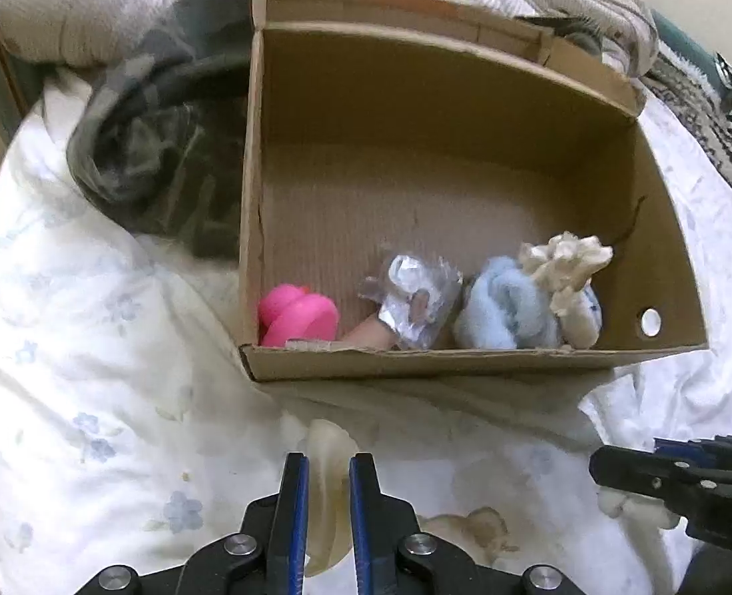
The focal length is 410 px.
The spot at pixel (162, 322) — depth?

8.7 in

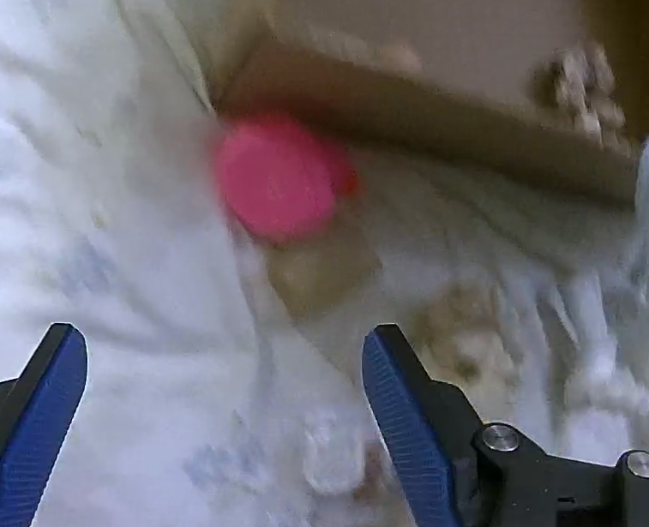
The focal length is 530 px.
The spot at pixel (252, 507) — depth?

7.1 in

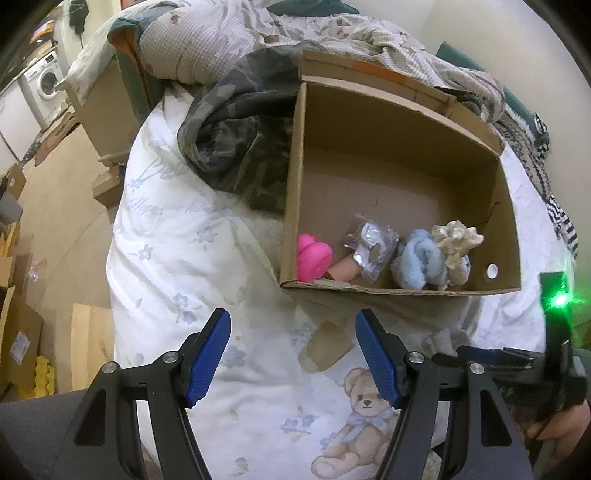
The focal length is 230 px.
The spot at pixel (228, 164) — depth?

9.3 in

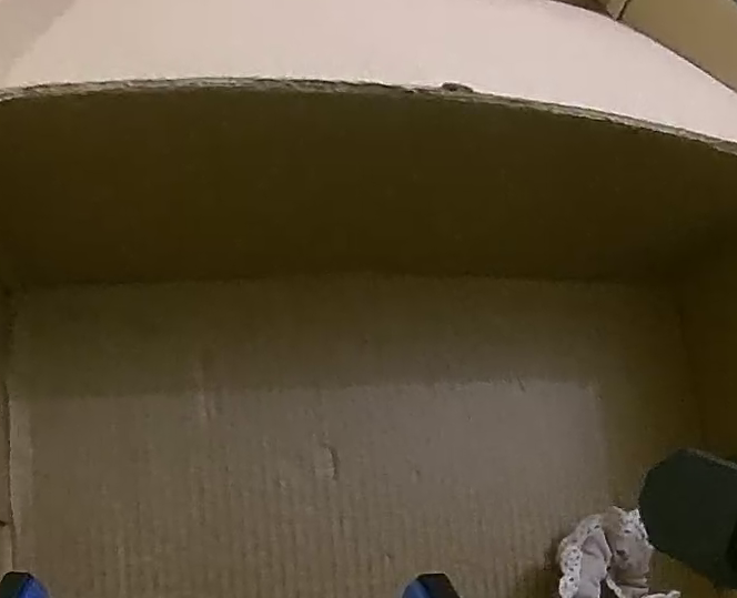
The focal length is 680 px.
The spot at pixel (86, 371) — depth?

8.2 in

